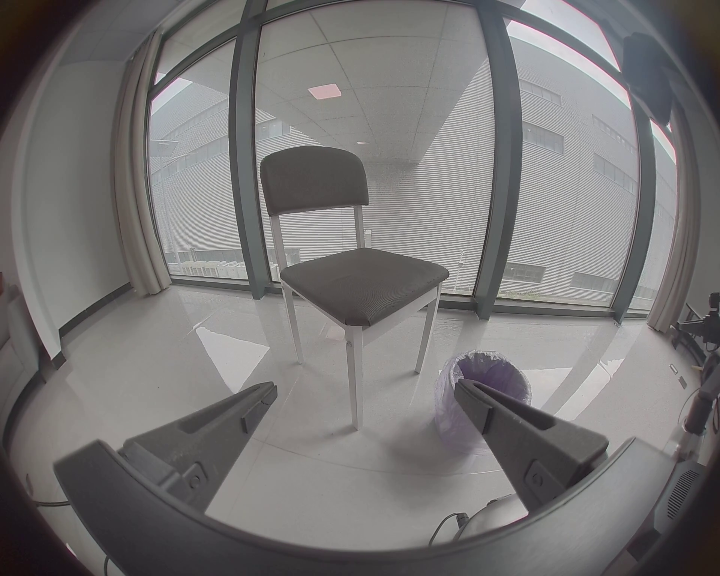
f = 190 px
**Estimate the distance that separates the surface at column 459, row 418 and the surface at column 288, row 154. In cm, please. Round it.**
About 83 cm, straight-line.

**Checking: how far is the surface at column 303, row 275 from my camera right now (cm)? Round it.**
That's 51 cm.

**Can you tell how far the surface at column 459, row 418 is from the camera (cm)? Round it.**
The camera is 38 cm from the surface at column 459, row 418.

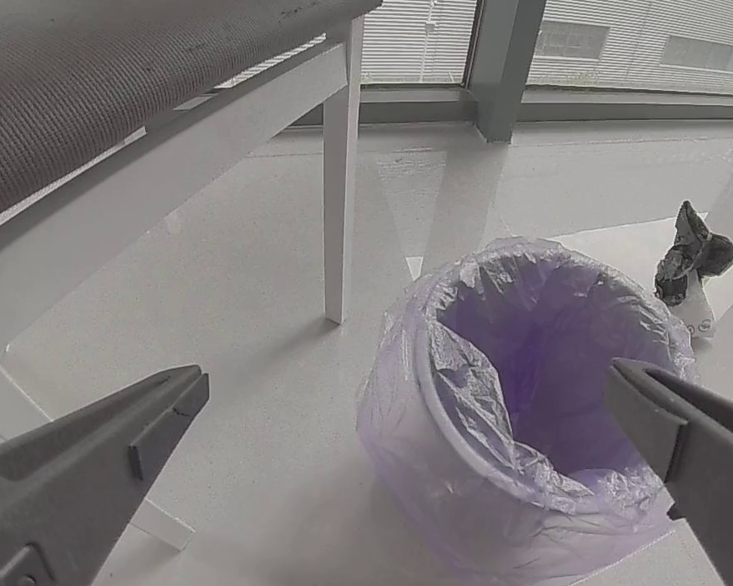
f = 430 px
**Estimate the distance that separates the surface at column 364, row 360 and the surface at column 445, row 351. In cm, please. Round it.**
About 28 cm, straight-line.

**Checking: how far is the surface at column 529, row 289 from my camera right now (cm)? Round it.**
That's 41 cm.

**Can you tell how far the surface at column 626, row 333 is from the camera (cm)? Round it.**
The camera is 37 cm from the surface at column 626, row 333.

